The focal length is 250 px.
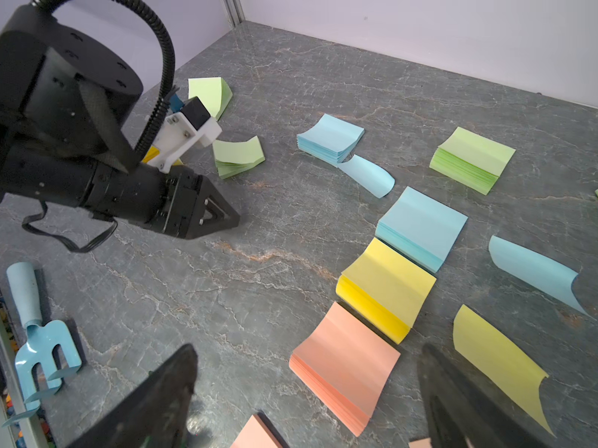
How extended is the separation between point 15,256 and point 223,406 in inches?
16.29

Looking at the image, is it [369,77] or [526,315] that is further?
[369,77]

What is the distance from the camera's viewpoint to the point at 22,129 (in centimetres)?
16.0

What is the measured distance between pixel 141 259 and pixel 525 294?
0.46 m

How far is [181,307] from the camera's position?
0.31 m

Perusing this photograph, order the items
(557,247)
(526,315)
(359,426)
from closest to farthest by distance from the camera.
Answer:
(359,426) < (526,315) < (557,247)

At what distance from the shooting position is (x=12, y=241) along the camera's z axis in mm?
417

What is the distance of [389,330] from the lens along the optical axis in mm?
237

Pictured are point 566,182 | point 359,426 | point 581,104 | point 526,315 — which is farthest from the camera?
point 581,104

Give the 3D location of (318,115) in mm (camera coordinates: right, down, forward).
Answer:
(34, -177, 436)

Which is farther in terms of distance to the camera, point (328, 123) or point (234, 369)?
point (328, 123)

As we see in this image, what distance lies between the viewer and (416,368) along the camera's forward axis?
0.24m

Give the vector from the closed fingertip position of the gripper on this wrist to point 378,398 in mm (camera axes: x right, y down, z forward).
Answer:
(65, 90, 119)

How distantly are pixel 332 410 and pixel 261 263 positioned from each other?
0.16 meters

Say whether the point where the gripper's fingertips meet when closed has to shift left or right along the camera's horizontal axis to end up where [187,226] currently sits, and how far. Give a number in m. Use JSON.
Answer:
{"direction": "left", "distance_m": 0.116}

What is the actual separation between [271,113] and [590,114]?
0.48 meters

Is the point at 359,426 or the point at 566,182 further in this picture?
the point at 566,182

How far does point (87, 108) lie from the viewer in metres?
0.16

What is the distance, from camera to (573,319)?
0.771 ft

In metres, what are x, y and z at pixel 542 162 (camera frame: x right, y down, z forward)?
(0.318, -0.075, 0.318)

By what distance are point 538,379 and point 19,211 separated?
75.2 cm

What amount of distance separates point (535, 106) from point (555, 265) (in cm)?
24.8

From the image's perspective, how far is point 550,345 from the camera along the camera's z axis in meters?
0.23

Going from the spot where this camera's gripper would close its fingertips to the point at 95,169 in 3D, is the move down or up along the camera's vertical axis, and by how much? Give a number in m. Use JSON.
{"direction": "up", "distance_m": 0.089}

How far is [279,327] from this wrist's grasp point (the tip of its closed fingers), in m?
0.19

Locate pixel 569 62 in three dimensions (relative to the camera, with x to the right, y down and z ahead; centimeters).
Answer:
(37.7, -21.0, 33.5)

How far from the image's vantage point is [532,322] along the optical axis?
0.24 metres
